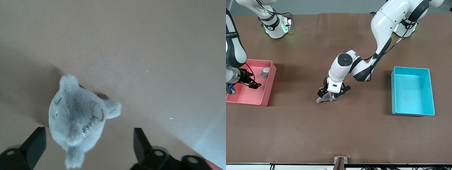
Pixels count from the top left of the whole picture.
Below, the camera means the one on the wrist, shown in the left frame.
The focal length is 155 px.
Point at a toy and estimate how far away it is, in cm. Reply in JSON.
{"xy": [76, 118], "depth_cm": 18.4}
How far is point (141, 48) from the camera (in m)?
0.271
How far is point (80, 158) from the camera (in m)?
0.184
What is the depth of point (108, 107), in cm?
25.0
